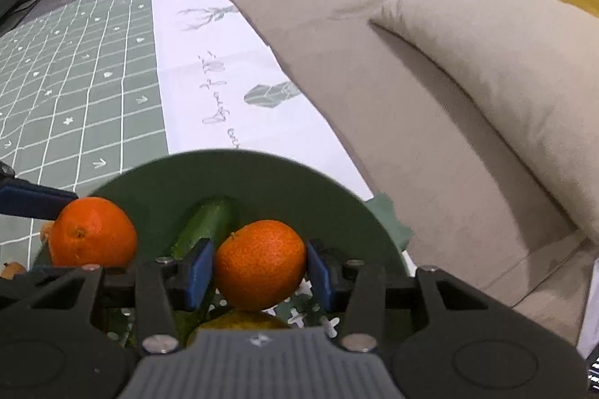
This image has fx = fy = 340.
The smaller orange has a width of 4 centimetres.
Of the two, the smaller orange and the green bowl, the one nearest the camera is the smaller orange.
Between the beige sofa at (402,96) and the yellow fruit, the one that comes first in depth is the yellow fruit.
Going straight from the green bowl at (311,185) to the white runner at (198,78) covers 27 centimetres.
